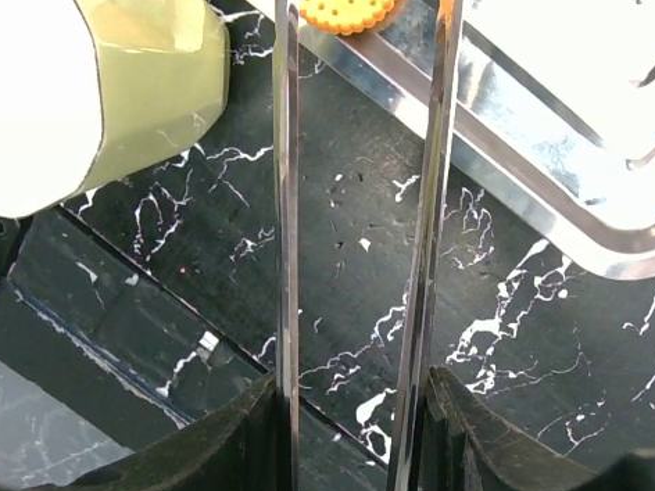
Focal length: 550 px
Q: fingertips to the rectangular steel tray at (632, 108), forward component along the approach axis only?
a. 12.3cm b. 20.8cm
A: a. 12.3cm
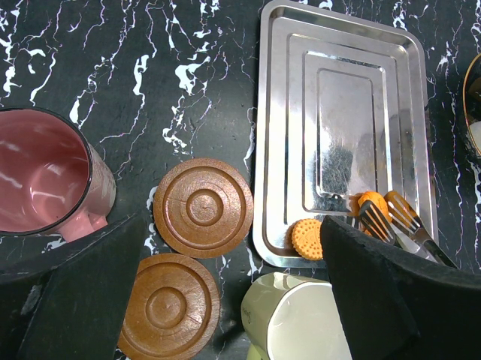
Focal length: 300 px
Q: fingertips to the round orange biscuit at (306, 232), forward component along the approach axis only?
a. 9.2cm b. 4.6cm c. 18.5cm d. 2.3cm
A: a. 9.2cm
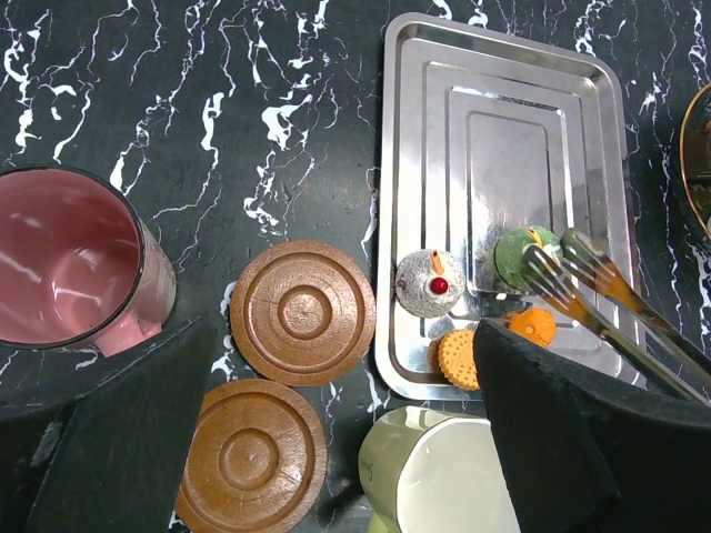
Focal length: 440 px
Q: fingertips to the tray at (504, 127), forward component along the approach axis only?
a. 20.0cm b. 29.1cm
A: b. 29.1cm
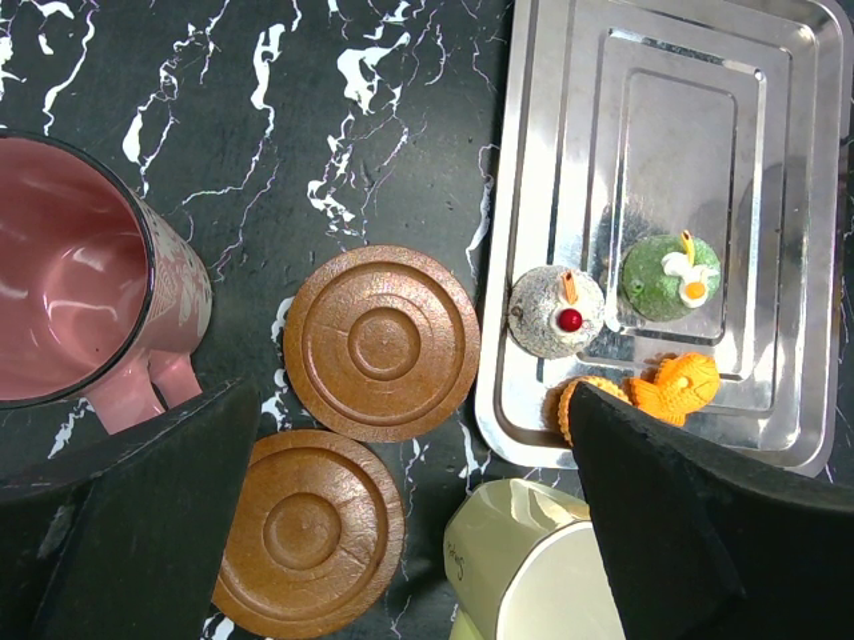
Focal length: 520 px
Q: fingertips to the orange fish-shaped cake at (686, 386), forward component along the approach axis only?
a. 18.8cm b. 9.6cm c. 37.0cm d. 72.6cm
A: b. 9.6cm
